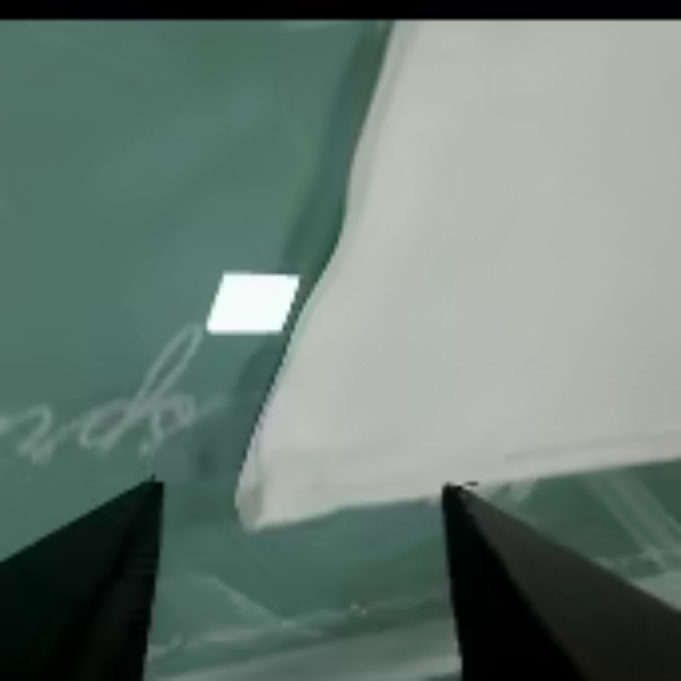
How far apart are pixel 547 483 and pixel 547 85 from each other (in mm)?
170

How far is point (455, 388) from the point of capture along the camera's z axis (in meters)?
0.300

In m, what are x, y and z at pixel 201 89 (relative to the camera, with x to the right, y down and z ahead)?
(-0.029, -0.053, 0.203)

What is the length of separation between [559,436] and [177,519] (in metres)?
0.144

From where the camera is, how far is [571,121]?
0.255 m

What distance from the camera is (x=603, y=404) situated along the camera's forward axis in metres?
0.345

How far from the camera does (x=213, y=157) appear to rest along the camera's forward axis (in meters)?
0.213

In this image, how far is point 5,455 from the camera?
0.237m

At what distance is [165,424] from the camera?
25.4cm

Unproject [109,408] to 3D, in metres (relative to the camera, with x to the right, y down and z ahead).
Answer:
(-0.059, 0.017, 0.243)

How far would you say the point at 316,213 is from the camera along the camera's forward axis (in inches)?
9.25

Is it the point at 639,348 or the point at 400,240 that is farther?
the point at 639,348

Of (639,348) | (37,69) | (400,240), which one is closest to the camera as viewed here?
(37,69)

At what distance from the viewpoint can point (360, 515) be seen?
0.321m

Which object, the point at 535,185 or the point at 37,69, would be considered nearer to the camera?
the point at 37,69

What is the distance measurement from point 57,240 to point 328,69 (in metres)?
0.070

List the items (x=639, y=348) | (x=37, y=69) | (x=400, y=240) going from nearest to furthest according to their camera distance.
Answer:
(x=37, y=69)
(x=400, y=240)
(x=639, y=348)

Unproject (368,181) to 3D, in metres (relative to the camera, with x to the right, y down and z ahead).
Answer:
(0.007, -0.039, 0.236)

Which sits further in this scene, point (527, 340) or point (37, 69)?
point (527, 340)

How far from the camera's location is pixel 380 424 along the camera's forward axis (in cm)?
29.4

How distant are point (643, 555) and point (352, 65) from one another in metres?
0.310

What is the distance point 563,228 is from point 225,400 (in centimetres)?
10.9

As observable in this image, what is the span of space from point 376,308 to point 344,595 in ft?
0.436
